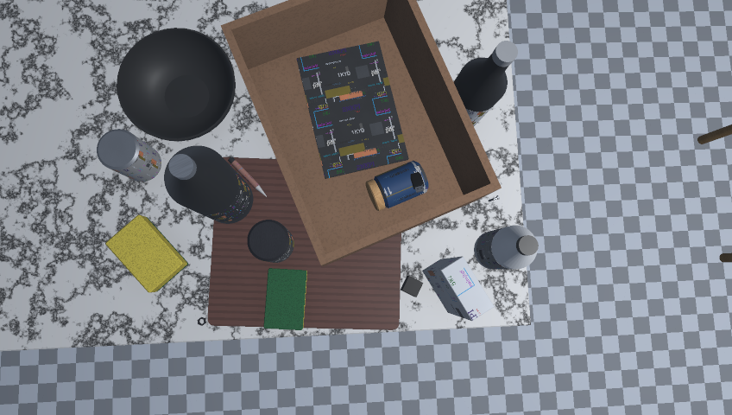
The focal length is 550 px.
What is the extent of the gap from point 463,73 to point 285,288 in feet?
1.513

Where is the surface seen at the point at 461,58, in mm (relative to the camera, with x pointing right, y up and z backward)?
(182, 284, -1043)

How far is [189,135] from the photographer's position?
964 mm

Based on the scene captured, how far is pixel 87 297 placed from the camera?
94.9cm

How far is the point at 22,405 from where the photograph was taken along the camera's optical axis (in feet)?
5.065

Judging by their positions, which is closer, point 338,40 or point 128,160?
point 128,160

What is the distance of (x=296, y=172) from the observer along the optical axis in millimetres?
993

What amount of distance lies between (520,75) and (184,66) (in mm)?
1127

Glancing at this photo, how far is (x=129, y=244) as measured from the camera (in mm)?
925

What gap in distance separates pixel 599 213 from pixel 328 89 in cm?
109.4

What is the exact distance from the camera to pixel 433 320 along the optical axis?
0.981 meters

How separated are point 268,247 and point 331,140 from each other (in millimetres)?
247

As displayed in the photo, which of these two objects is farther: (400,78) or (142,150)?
(400,78)

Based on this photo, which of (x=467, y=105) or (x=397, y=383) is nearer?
(x=467, y=105)

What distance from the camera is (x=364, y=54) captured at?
1017mm

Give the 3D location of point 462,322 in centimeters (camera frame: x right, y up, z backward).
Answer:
(17.3, -20.6, -98.4)

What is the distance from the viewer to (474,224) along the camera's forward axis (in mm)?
1007
